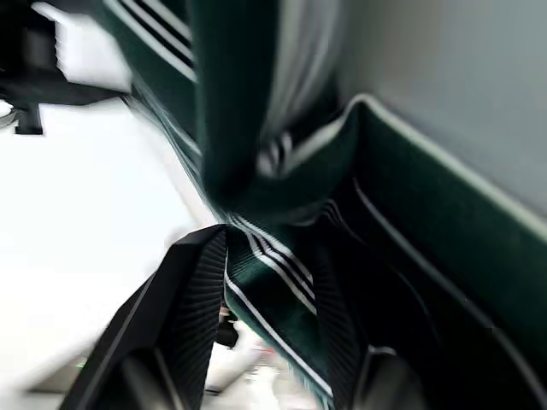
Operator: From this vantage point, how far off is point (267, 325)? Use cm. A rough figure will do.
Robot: The camera is 10cm from point (267, 325).
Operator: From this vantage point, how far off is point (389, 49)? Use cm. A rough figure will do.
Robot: The camera is 6cm from point (389, 49).
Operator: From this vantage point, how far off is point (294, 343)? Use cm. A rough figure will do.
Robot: The camera is 10cm from point (294, 343).
